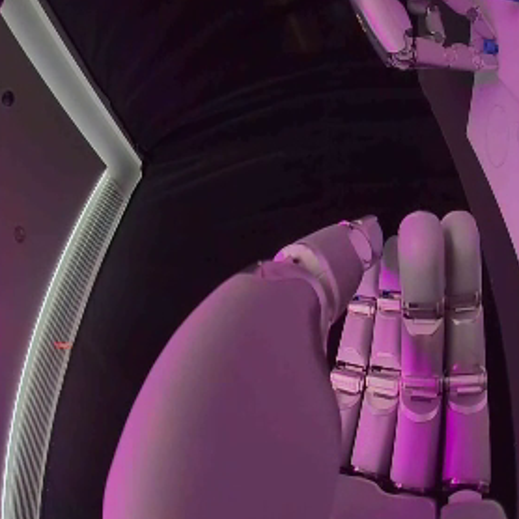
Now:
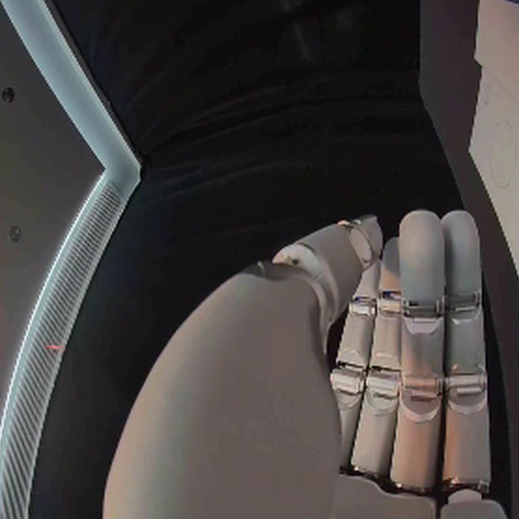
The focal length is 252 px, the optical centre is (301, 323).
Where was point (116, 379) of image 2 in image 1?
[126, 372]
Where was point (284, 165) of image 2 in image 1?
[286, 155]
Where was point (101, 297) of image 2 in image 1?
[107, 293]
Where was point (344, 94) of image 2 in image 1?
[343, 83]
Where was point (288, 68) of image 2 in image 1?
[287, 59]
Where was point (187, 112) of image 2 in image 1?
[187, 107]
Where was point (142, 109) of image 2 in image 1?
[142, 106]
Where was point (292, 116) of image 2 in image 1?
[292, 107]
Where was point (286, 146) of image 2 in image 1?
[287, 136]
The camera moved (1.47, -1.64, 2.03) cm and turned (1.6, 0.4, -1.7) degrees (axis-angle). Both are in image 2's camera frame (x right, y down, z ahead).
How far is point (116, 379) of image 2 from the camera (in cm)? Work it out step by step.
In image 1: (126, 372)
Lens distortion: too large to triangulate
Depth ≈ 76.0 cm
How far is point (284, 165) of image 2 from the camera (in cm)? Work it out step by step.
In image 1: (286, 155)
Lens distortion: too large to triangulate
Depth ≈ 85.2 cm
